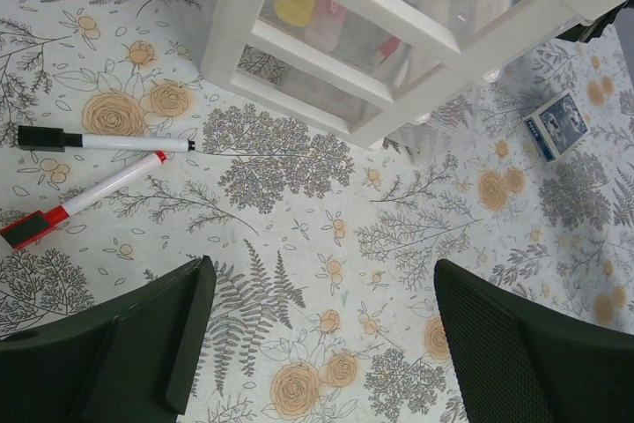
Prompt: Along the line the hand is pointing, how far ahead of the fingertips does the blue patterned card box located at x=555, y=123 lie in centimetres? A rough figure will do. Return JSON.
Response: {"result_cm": 30}

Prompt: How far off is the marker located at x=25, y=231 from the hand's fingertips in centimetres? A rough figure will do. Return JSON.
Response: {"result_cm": 19}

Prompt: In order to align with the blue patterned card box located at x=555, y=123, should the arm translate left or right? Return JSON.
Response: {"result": "right"}

